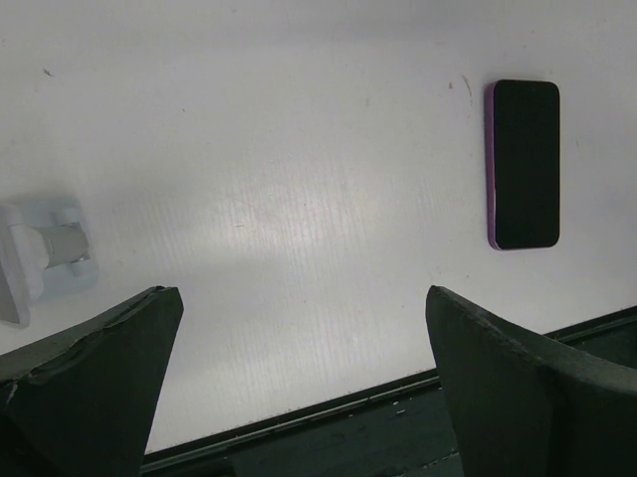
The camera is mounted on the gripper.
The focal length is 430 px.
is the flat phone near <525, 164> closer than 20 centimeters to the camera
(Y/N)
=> N
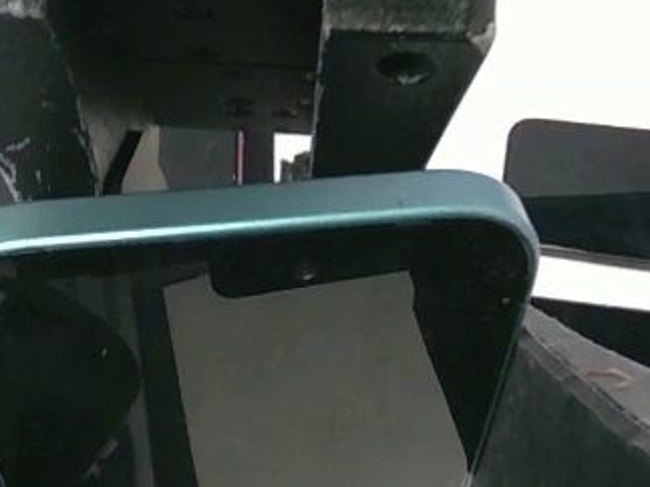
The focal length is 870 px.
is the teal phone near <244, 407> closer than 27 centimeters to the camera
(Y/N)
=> Y
